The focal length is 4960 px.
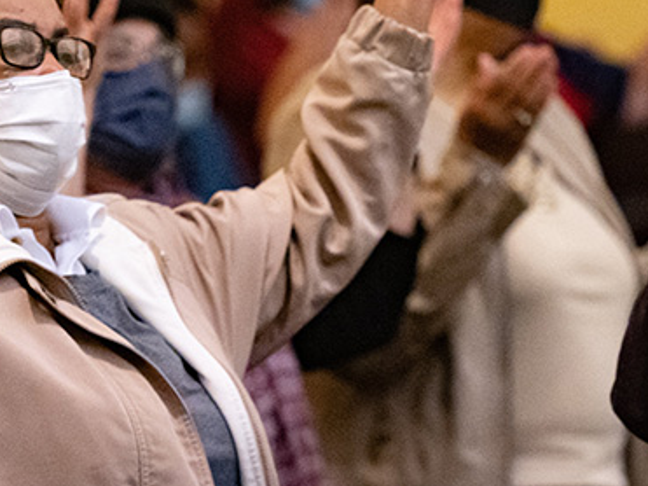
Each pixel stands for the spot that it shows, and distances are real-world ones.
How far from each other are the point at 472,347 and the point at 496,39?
0.57 metres

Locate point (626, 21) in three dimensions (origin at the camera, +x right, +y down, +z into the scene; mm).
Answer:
(1110, -811, 18222)

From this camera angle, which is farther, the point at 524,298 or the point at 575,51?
the point at 575,51

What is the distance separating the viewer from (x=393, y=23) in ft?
20.7

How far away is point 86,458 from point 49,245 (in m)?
0.55

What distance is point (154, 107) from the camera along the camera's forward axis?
833 centimetres

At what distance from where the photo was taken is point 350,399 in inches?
347

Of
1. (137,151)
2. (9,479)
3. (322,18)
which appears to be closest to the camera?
(9,479)

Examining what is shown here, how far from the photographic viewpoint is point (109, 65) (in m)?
8.37

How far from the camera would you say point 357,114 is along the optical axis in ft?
20.8

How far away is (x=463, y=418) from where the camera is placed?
28.1 feet

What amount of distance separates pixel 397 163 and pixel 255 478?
2.62ft

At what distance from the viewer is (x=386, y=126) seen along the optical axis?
6.34 metres

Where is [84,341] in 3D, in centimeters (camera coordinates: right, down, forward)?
(-27, 11, 562)

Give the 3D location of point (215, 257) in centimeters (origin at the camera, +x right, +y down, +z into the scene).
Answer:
(-13, 2, 617)

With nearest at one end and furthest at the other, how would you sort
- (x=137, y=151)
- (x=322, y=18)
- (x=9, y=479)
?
(x=9, y=479) < (x=137, y=151) < (x=322, y=18)

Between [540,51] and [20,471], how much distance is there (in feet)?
9.50

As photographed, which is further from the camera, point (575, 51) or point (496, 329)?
point (575, 51)

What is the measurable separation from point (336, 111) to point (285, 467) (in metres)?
1.85

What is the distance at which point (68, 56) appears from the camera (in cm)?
583

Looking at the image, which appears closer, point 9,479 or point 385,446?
point 9,479

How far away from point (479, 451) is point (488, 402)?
0.11 m

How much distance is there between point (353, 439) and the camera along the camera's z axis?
28.8ft
